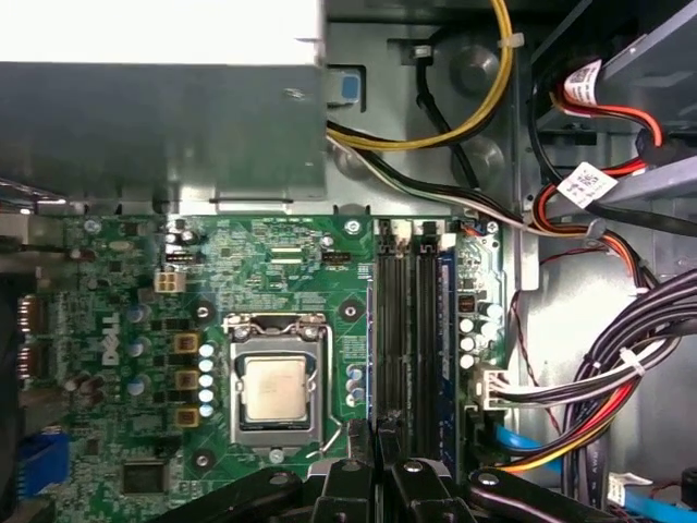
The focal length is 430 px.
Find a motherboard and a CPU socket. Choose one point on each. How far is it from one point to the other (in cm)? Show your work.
Motherboard: at (207, 349), depth ≈ 21.2 cm
CPU socket: at (277, 349), depth ≈ 21.5 cm
Difference in the image plane ≈ 3.4 cm
Depth difference = 21.5 - 21.2 = 0.3 cm
Straight-line distance = √(difference in the image plane² + depth difference²) = √(3.4² + 0.3²) = 3.4 cm
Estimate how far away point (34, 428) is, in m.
0.194
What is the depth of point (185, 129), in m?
0.117
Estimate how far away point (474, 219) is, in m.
0.223
